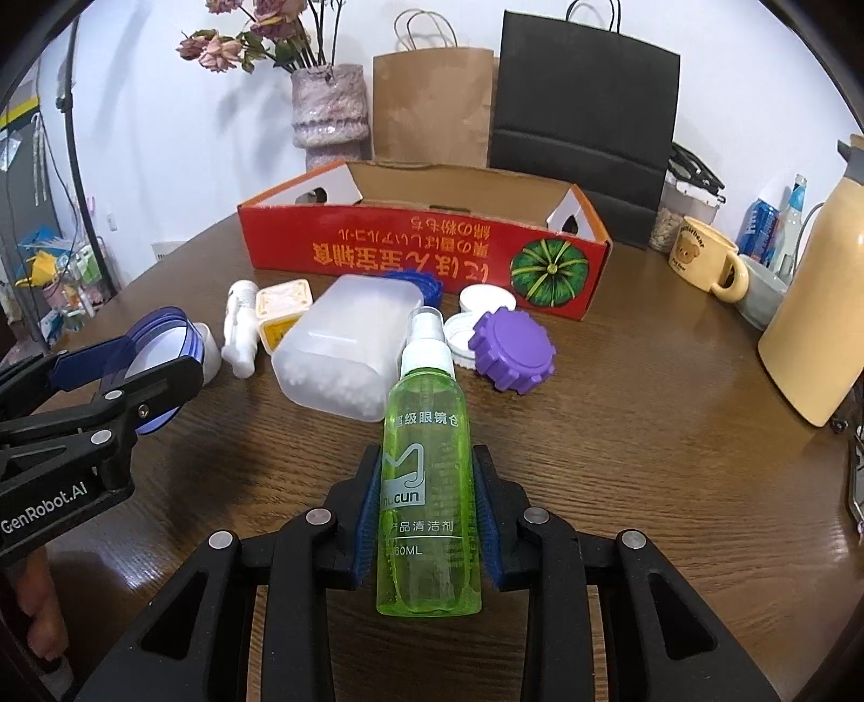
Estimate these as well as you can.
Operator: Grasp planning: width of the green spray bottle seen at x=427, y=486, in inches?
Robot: It's about 1 inch across.
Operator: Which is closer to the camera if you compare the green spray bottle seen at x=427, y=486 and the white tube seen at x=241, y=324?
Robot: Pretty sure it's the green spray bottle.
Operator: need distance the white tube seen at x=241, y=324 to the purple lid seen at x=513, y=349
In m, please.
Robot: That's roughly 0.17 metres.
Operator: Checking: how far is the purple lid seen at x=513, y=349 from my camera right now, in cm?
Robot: Roughly 18 centimetres from the viewpoint.
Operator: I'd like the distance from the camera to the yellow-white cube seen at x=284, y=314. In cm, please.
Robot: Approximately 19 centimetres.
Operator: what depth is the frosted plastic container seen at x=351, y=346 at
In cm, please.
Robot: It's about 15 centimetres away.
